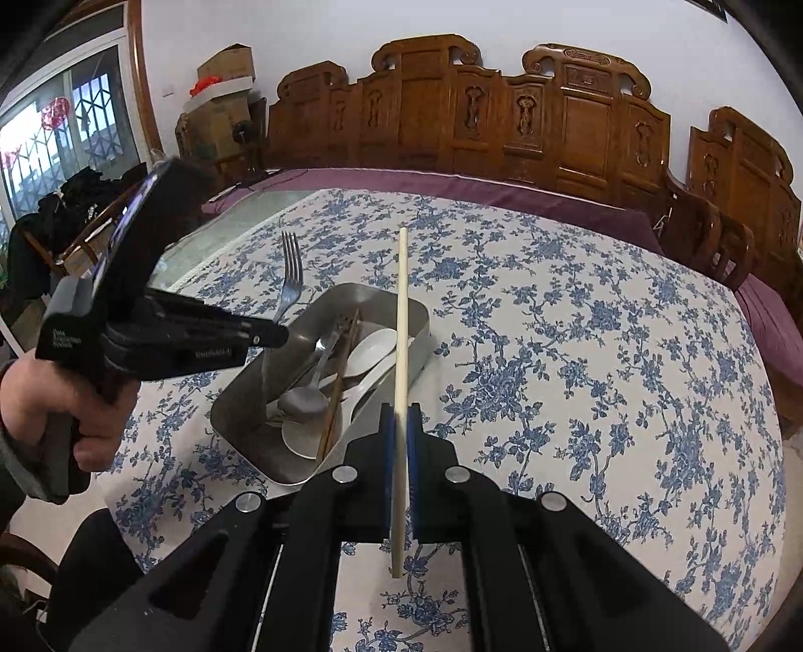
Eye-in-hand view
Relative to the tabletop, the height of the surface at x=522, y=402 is 0 cm.
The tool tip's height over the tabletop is 13 cm.
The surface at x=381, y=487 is 16 cm above the tabletop.
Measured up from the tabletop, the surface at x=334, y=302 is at 4 cm.
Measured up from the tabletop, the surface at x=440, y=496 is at 16 cm.
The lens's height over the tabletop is 24 cm.
